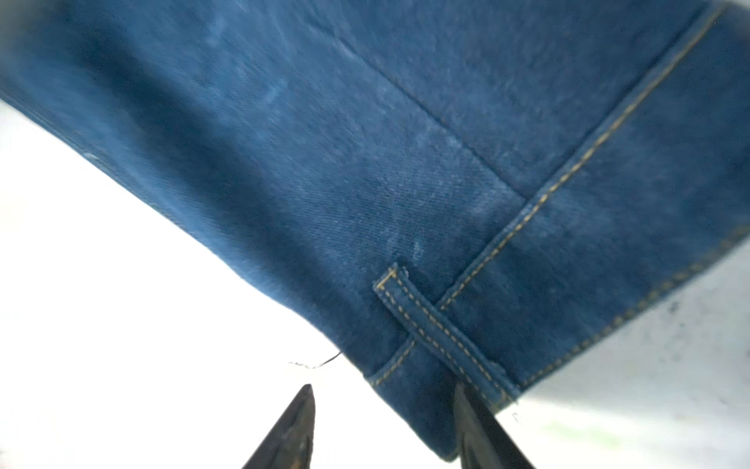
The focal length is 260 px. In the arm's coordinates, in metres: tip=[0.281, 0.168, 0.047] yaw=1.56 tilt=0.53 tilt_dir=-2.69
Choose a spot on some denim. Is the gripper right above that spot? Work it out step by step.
Denim: pixel (467, 174)
Spot straight below the gripper: (385, 379)
Gap right in the picture ≈ 0.031 m
Gap up in the picture ≈ 0.072 m
Picture right, in the arm's axes = (cos(yaw), sin(yaw)) = (cos(1.56), sin(1.56)) = (0.011, 1.000)
Picture up, in the arm's axes = (-sin(yaw), cos(yaw)) = (-1.000, 0.011)
Move = gap right * picture right + gap up * picture up = 0.031 * (0.011, 1.000) + 0.072 * (-1.000, 0.011) = (-0.072, 0.032) m
New position = tip + move = (0.281, 0.168) + (-0.072, 0.032) = (0.209, 0.200) m
Length of the move = sqrt((-0.072)^2 + 0.032^2) = 0.079 m
Lined up (within 0.02 m)? 0.079 >= 0.02, so no
